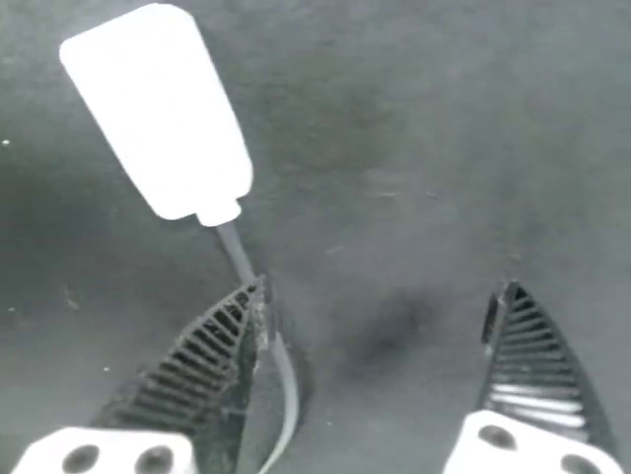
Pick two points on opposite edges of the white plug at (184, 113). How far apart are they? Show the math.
Physical span ≈ 3.9 cm
Edges: (111, 146), (226, 95)
Apparent span = √((226 − 111)² + (146 − 95)²) = 126 px
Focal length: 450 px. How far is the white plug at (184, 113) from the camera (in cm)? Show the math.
Depth = focal length × physical span / apparent span = 450 × 3.9 / 126 = 13.9 cm
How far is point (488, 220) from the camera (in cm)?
15.2
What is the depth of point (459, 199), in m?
0.15
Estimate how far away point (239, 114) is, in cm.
13.5
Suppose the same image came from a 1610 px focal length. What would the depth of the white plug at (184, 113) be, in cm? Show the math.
Depth = focal length × physical span / apparent span = 1610 × 3.9 / 126 = 49.8 cm
